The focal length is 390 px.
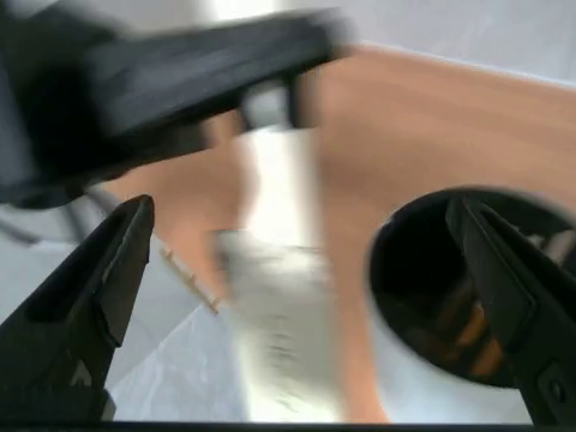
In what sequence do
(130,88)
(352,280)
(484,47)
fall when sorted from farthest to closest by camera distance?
(484,47)
(352,280)
(130,88)

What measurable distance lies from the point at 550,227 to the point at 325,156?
0.462 m

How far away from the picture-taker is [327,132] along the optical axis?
29.60 inches

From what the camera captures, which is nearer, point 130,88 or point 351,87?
point 130,88

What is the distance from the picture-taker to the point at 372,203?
599 mm

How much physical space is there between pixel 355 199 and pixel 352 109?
25.4 cm

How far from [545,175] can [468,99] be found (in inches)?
8.90

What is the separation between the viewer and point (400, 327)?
252 mm

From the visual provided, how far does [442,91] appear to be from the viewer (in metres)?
0.756

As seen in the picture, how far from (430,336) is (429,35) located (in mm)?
672

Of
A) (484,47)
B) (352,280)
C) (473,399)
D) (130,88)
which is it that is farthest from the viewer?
(484,47)

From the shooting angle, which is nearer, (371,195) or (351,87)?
(371,195)

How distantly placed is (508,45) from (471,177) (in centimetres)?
24.8

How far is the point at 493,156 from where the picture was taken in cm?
60.8

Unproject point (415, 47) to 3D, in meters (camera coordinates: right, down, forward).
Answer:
(0.252, -0.333, 0.784)

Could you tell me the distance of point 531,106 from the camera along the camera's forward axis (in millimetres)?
669

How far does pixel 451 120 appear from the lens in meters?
0.690

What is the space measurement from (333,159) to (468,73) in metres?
0.327

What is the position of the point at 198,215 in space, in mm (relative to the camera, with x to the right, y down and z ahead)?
(-155, -1, 680)

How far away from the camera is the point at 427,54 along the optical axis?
0.773 meters

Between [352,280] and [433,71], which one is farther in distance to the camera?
[433,71]

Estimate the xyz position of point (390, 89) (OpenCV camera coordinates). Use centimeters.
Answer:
(20.8, -25.7, 80.4)

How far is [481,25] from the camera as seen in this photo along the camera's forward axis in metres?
0.664
